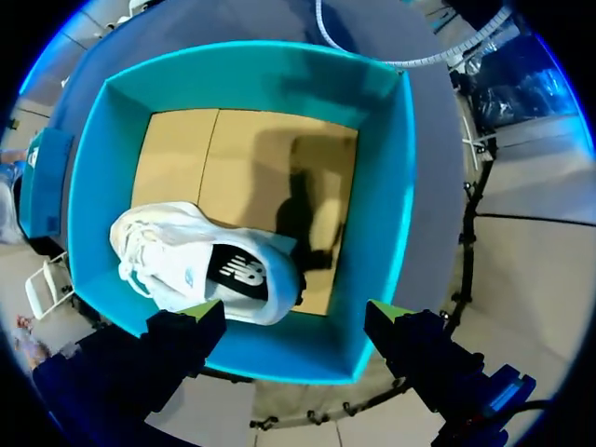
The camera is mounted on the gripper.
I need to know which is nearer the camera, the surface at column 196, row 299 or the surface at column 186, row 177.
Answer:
Of the surface at column 196, row 299 and the surface at column 186, row 177, the one in front from the camera's view is the surface at column 196, row 299.
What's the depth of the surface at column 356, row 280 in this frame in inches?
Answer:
From the lens, the surface at column 356, row 280 is about 7.6 inches away.
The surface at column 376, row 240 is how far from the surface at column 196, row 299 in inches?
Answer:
Straight-line distance, the surface at column 196, row 299 to the surface at column 376, row 240: 7.0 inches.
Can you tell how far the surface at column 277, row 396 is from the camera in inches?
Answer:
The distance between the lens and the surface at column 277, row 396 is 41.2 inches.
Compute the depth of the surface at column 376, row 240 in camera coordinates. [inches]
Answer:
As far as I can tell, the surface at column 376, row 240 is 6.5 inches from the camera.
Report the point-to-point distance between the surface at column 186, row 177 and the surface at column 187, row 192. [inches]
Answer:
The distance separating the surface at column 186, row 177 and the surface at column 187, row 192 is roughly 0.9 inches.
